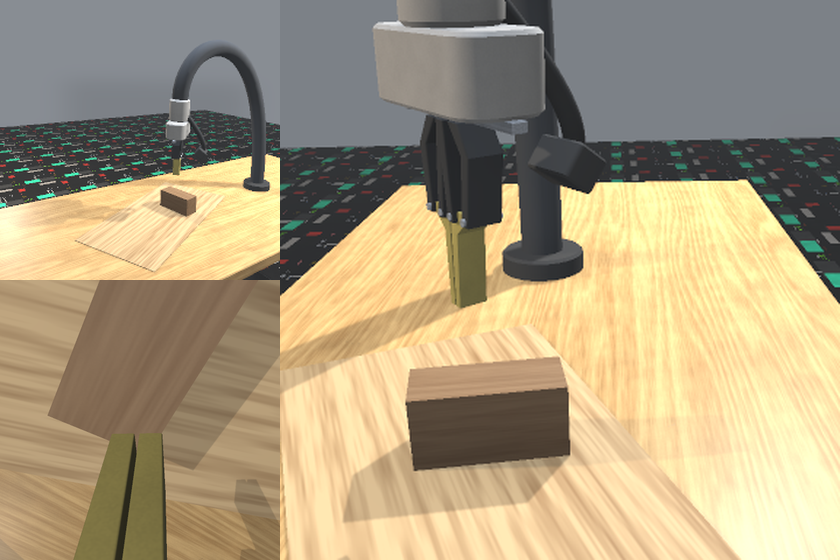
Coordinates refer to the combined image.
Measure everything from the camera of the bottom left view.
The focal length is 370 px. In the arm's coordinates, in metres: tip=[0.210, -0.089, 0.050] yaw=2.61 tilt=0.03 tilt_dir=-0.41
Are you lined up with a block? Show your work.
Block: pixel (143, 352)
Going straight down, the gripper lands at: (158, 358)
Gap right in the image: about -0.005 m
Gap up in the image: about 0.003 m
Image right, in the arm's axes = (cos(yaw), sin(yaw)) = (cos(2.61), sin(2.61)) = (-0.862, 0.507)
Image up, in the arm's axes = (-sin(yaw), cos(yaw)) = (-0.507, -0.862)
Move = gap right * image right + gap up * image up = -0.005 * (-0.862, 0.507) + 0.003 * (-0.507, -0.862) = (0.003, -0.005) m
Target = tip + move = (0.210, -0.089) + (0.003, -0.005) = (0.213, -0.094) m
Length of the move = sqrt(0.003^2 + (-0.005)^2) = 0.006 m
Lined up (within 0.02 m)? 0.006 < 0.02, so yes
